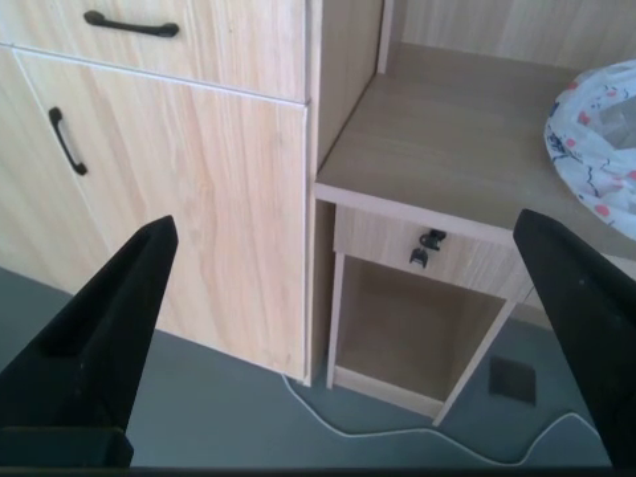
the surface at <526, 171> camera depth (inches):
24.0
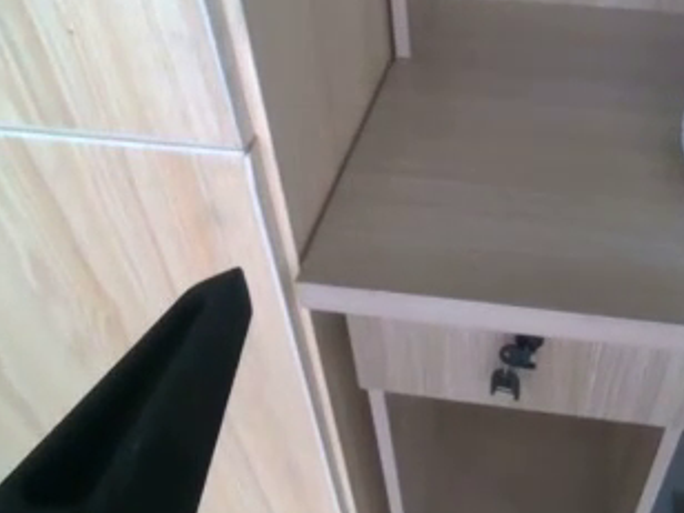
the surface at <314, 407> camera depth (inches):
25.6
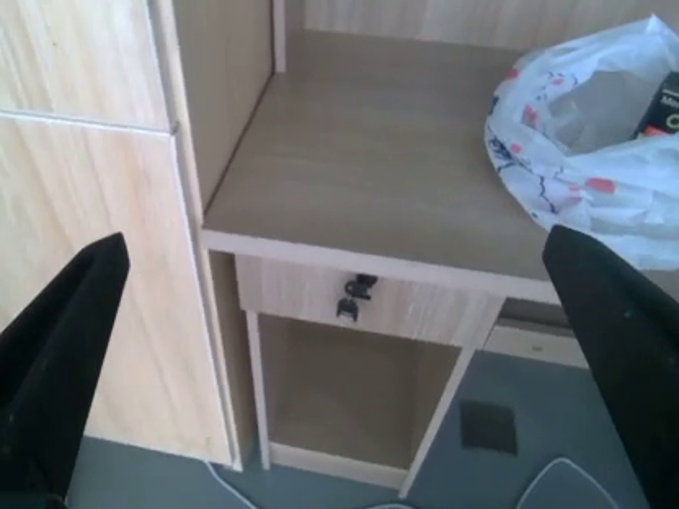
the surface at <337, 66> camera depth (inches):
29.5
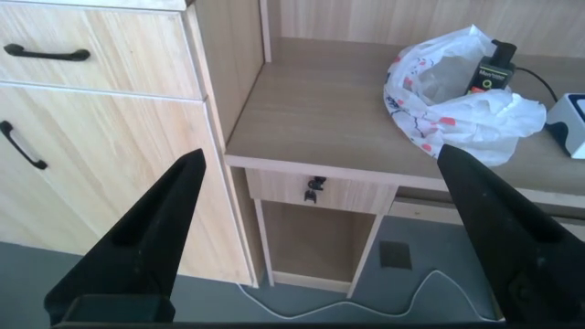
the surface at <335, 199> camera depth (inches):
23.5
